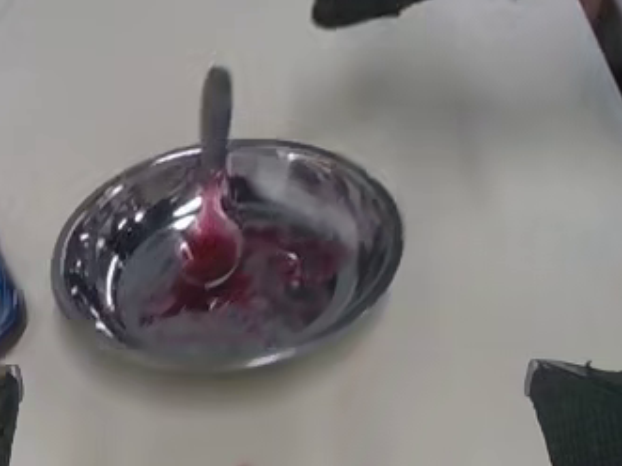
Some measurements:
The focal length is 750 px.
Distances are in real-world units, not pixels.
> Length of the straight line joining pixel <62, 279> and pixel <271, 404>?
around 97 mm
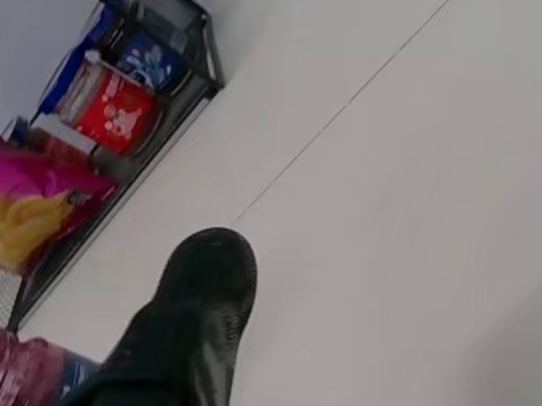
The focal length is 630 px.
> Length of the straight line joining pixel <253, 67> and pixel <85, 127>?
around 167 mm
